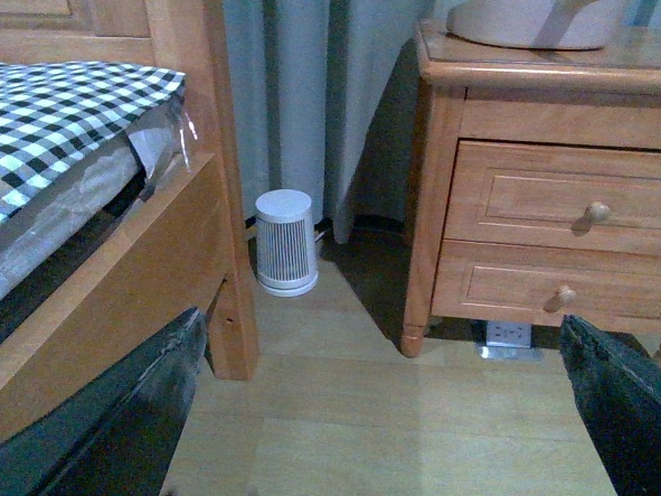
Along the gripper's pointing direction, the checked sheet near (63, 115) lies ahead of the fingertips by 24 cm.
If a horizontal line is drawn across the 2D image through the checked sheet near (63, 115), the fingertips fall below it.
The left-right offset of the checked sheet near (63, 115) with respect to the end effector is 21 cm to the left.
